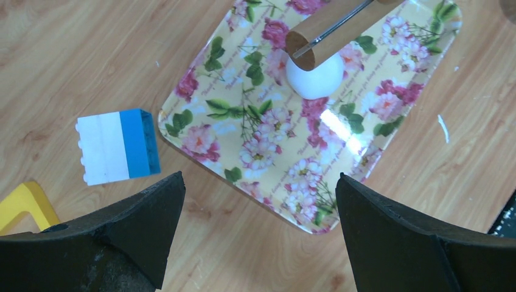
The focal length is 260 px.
Question: What is the current distance between the fingertips and the flowered tray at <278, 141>?
Answer: 13.5 centimeters.

Question: Is the white dough within a radius of 30 centimeters around the gripper fingertips?
Answer: Yes.

Question: Measure the sideways offset of the white-and-blue block from the jaws.
Answer: Left by 13.4 centimeters.

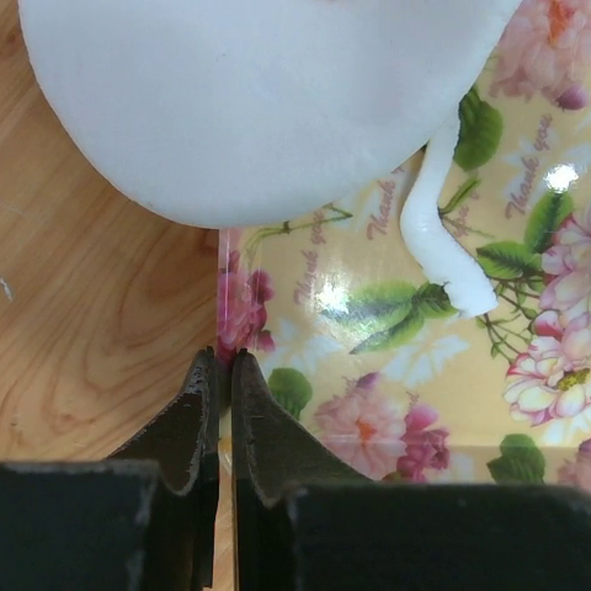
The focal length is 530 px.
Question: What is the current distance between the fingertips and the floral tray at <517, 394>?
Answer: 8.9 centimeters.

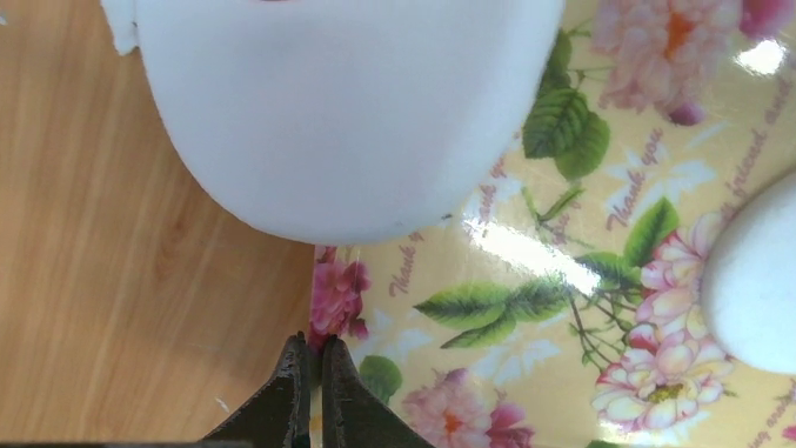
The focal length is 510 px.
Question: What is the current distance between the fingertips and the white dough at <758, 269>?
Answer: 11.8 centimeters.

